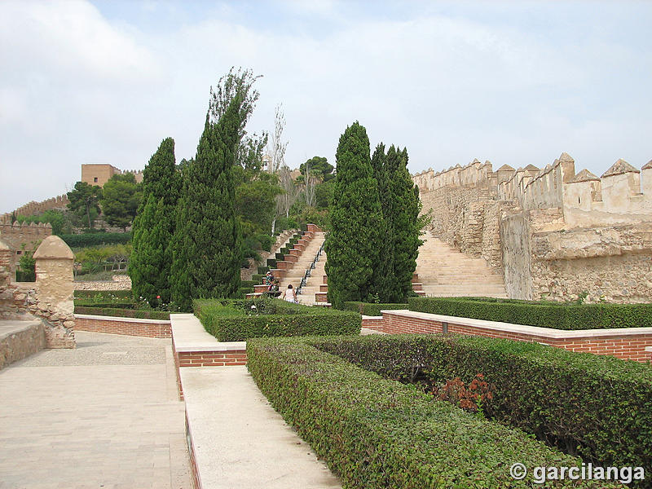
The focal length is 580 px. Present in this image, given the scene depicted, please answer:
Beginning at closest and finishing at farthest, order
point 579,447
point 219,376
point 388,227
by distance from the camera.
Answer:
point 579,447 → point 219,376 → point 388,227

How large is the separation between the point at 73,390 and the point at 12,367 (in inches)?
129

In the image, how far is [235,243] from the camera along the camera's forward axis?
17000 mm

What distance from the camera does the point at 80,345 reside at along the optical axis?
14.7m

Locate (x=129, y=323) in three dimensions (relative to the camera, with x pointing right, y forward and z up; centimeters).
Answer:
(-574, 1703, -233)

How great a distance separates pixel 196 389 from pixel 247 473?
264 centimetres

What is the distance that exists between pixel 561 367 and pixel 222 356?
13.8ft

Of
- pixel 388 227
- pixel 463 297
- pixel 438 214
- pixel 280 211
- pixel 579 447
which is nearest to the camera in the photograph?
pixel 579 447

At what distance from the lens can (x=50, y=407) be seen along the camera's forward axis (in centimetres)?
723

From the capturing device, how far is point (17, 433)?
236 inches

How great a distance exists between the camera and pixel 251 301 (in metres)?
11.4

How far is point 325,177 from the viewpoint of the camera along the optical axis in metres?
66.8

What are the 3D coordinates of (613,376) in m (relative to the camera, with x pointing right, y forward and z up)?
(2.07, 4.20, -0.95)

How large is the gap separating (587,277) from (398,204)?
585cm

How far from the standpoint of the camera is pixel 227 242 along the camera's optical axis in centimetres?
1686

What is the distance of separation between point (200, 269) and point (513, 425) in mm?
12620

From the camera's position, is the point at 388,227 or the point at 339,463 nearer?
the point at 339,463

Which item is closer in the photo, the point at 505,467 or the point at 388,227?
the point at 505,467

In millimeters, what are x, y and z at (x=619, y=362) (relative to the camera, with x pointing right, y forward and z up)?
(2395, 4742, -960)

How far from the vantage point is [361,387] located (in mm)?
3896

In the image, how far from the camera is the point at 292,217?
1656 inches

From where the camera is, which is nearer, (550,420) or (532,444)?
(532,444)

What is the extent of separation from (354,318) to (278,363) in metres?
4.16
